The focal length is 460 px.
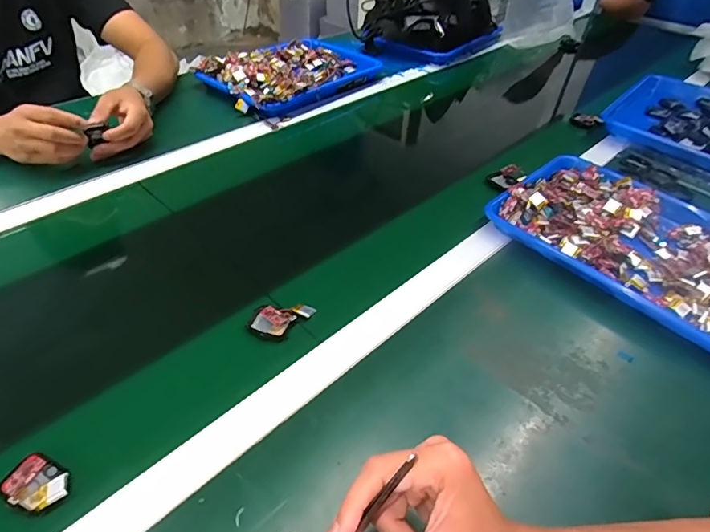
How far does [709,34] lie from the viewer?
1.073 metres

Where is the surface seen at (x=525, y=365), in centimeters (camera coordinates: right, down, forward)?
(17.6, 10.3, 47.6)

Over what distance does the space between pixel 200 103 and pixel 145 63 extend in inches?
4.50

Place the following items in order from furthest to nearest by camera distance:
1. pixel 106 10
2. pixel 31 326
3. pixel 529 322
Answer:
pixel 106 10, pixel 31 326, pixel 529 322

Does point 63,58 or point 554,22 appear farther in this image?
point 554,22

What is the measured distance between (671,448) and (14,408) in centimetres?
91.2

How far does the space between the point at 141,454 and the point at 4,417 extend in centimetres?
52.5

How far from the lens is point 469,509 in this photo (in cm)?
26.7

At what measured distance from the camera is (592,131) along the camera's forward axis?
2.903ft

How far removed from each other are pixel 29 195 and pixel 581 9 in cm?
159.2

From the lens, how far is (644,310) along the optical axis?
520 mm

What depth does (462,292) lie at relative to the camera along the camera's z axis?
21.23 inches

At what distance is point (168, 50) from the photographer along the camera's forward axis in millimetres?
882

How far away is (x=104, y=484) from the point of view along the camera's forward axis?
0.366 m

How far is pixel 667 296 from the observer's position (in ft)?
1.787

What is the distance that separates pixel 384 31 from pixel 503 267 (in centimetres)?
76.8

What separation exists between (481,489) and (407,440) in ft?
0.416

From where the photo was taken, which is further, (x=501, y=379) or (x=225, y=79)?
(x=225, y=79)

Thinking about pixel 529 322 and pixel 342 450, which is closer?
pixel 342 450

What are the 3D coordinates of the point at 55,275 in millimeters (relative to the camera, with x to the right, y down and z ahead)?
(-559, 18, 841)

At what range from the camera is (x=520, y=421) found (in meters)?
0.421

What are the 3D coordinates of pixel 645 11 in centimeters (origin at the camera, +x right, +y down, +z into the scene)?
(102.9, -90.3, 165.7)

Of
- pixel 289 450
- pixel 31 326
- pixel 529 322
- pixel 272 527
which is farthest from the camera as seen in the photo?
pixel 31 326
